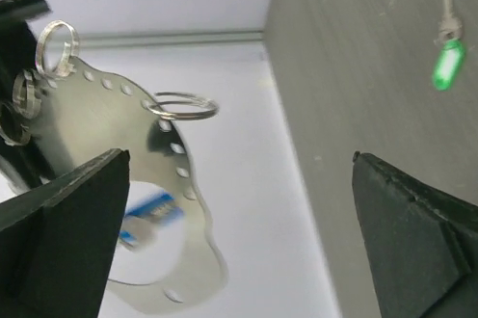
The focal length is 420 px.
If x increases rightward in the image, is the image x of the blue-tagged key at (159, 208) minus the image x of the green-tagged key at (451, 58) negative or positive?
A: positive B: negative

B

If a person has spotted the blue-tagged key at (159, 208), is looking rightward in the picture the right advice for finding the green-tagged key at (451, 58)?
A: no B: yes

B

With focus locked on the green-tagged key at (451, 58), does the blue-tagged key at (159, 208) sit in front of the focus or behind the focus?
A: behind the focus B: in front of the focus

B

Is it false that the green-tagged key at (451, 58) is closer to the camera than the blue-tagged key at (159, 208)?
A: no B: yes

B

